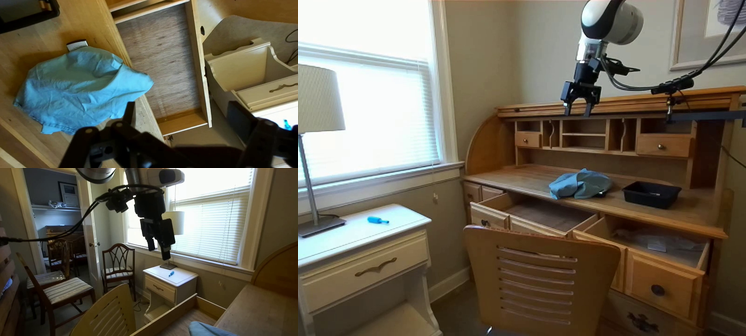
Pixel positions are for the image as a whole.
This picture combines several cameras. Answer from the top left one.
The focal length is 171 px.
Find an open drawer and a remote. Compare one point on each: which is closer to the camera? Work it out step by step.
Open drawer: at (160, 58), depth ≈ 62.5 cm
Remote: at (77, 44), depth ≈ 43.0 cm
Comparison: 43.0 < 62.5
Answer: remote
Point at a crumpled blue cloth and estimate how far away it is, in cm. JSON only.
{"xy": [81, 86], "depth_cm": 43.8}
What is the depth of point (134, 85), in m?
0.454
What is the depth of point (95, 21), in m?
0.425
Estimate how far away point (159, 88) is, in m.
0.695
